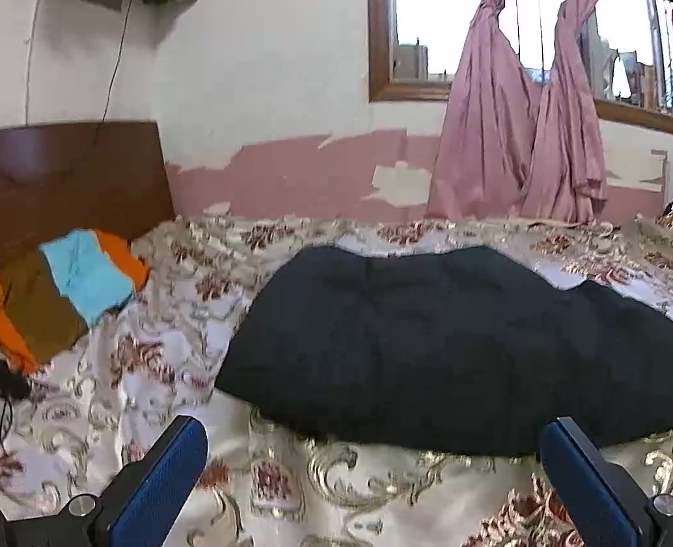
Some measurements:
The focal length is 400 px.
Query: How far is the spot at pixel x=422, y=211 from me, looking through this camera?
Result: Its depth is about 1528 mm.
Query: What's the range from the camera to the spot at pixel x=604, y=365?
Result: I'd estimate 308 mm.
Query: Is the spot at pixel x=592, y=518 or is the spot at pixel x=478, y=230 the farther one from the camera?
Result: Looks like the spot at pixel x=478, y=230.
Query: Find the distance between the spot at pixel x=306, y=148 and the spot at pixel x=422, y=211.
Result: They're about 538 mm apart.
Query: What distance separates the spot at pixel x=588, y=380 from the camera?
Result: The spot at pixel x=588, y=380 sits about 301 mm away.
